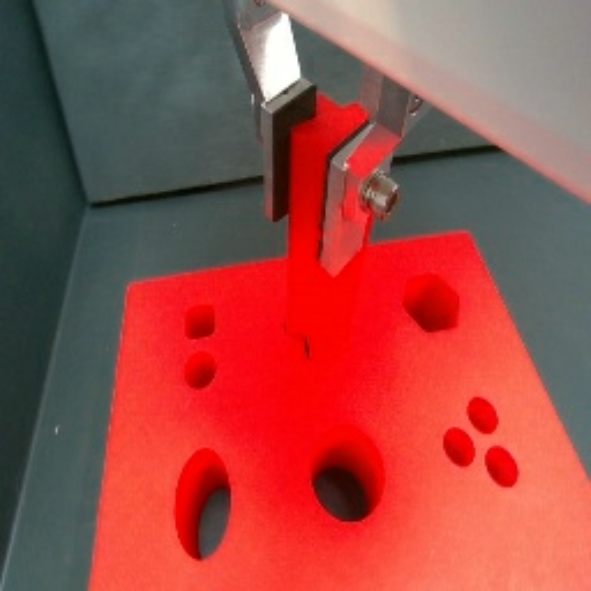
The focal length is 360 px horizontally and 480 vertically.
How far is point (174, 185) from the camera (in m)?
0.34
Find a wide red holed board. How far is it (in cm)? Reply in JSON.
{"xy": [472, 476], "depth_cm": 16.9}
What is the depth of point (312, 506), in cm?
16.5
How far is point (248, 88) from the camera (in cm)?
32.7
